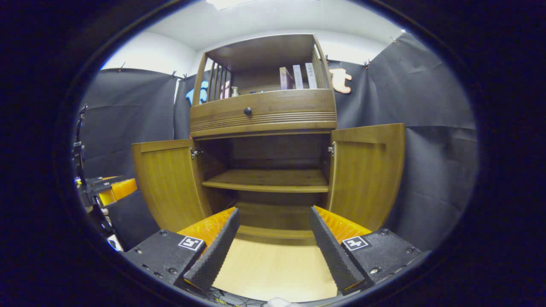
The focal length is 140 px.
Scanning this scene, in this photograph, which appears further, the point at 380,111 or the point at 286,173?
the point at 380,111

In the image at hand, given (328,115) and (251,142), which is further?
(251,142)

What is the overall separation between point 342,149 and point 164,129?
4.132ft

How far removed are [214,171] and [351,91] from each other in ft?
3.796

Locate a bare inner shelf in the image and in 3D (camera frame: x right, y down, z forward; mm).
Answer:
(268, 179), at (-22, 110, 573)

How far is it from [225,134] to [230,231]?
0.416 m

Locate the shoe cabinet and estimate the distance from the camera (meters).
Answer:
(264, 111), 0.424 meters

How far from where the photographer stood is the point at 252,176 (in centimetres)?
62.2

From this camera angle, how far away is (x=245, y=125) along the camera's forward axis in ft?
1.445

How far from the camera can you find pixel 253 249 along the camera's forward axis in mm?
524

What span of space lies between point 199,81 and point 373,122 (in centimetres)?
121.3

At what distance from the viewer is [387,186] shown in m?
0.150

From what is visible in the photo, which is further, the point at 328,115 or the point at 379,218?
the point at 328,115

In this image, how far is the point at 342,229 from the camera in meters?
0.090

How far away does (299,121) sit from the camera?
1.334 feet

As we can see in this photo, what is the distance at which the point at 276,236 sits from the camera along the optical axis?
0.525 metres

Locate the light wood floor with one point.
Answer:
(273, 268)

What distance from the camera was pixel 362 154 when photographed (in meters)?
0.228

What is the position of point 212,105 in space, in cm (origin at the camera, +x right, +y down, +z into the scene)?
(-24.0, -22.5, 45.3)

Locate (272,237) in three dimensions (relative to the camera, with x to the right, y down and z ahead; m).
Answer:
(-0.008, 0.427, 0.527)
